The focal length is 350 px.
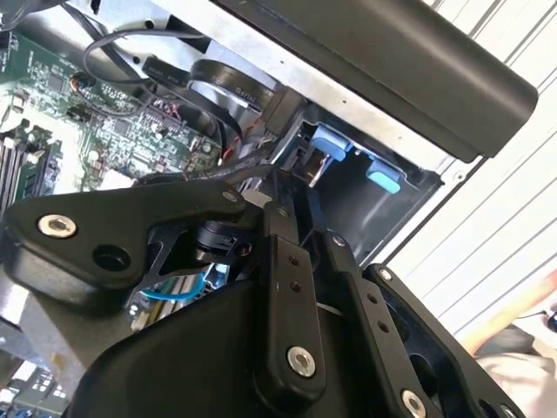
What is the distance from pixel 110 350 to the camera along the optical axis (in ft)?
0.197

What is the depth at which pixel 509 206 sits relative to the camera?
334 mm

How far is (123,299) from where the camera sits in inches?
2.71

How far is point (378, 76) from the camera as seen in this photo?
0.424 ft

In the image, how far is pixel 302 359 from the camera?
6.8 cm

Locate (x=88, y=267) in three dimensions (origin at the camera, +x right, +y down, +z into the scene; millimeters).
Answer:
(-36, 11, 65)

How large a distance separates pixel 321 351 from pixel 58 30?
0.324m

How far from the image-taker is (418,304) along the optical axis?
0.110 m

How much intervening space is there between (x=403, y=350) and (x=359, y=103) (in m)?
0.092

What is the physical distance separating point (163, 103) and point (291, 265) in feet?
0.780

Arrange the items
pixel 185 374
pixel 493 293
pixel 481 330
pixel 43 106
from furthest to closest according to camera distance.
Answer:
1. pixel 481 330
2. pixel 493 293
3. pixel 43 106
4. pixel 185 374

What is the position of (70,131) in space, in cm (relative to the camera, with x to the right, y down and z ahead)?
(-18.4, -6.7, 30.4)

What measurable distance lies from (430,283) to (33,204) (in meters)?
0.399

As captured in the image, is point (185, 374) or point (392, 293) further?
point (392, 293)

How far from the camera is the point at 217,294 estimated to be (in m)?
0.082

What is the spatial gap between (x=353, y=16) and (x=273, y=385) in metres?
0.119

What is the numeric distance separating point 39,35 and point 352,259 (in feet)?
1.025

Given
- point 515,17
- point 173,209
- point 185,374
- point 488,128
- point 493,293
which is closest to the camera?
point 185,374

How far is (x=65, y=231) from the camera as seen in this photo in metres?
0.070

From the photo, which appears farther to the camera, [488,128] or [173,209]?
[488,128]

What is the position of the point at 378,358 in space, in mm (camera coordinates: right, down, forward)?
(22, 33, 75)

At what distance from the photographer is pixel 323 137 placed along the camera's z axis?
15.4 centimetres

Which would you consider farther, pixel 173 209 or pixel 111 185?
pixel 111 185
